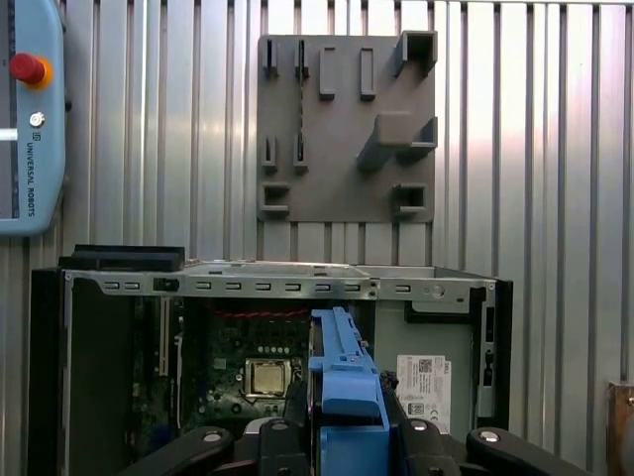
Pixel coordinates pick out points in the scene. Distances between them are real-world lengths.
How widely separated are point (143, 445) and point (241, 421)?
0.373ft

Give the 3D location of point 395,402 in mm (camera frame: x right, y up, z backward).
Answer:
(26, -53, -130)

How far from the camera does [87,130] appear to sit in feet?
1.503

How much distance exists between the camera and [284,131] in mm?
452

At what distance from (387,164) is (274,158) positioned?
13.1 centimetres

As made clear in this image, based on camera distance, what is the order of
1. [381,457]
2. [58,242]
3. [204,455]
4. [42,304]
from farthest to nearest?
[58,242] > [42,304] > [381,457] > [204,455]

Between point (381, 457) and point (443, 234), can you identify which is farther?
point (443, 234)

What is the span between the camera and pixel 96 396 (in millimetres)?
348

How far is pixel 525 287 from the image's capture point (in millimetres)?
463

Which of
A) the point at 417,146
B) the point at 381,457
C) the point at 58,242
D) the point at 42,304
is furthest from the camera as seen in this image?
the point at 58,242

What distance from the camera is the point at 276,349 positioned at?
44.3 centimetres

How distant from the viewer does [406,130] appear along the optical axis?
0.317m

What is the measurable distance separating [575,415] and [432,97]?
414 mm

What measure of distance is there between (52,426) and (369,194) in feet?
1.191

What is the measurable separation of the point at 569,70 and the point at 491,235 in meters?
0.219

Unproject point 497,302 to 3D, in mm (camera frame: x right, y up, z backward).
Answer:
(137, -46, -296)

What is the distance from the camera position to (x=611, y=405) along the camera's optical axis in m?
0.458

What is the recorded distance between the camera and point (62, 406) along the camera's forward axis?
0.293 m

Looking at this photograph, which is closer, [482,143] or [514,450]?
[514,450]

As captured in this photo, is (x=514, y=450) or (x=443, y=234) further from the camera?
(x=443, y=234)

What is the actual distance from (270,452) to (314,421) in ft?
0.108

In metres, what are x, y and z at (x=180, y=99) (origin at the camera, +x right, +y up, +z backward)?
(-0.161, 0.168, -0.459)

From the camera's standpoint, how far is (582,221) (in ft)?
1.520
